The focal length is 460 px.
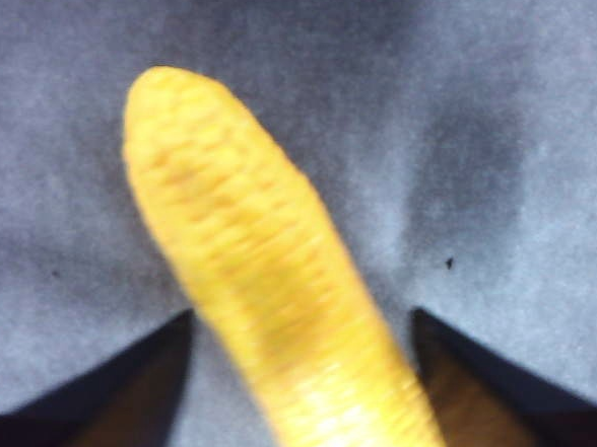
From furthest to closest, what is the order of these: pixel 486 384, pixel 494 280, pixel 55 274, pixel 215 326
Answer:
pixel 494 280, pixel 55 274, pixel 215 326, pixel 486 384

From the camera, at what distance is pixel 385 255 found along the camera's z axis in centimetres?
14.9

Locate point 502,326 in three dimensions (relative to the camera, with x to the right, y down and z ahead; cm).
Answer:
(7.2, 3.6, 16.2)

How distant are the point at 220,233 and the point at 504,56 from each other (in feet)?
0.34

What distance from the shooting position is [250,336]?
0.10 m

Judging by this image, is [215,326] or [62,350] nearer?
[215,326]

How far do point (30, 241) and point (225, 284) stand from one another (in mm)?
66

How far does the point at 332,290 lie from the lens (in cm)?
10.7

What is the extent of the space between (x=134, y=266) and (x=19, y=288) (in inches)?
1.26

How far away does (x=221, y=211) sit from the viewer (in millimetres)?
100

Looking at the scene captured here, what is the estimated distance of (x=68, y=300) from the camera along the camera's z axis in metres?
0.14

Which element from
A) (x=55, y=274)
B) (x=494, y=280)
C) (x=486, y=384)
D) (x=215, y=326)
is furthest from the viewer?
(x=494, y=280)

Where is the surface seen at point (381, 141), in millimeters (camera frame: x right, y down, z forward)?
(25, -25, 141)

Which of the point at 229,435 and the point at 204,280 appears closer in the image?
the point at 204,280

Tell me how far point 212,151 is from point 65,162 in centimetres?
5.4

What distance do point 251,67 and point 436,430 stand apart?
10.8cm

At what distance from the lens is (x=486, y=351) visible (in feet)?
0.33

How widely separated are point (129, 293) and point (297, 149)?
0.07 metres

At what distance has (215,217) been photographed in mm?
100

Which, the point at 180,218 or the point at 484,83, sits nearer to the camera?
the point at 180,218

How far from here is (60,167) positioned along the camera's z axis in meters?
0.13

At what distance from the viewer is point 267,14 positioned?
12.8cm

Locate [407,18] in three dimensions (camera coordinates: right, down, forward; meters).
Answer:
(0.032, -0.059, 0.135)
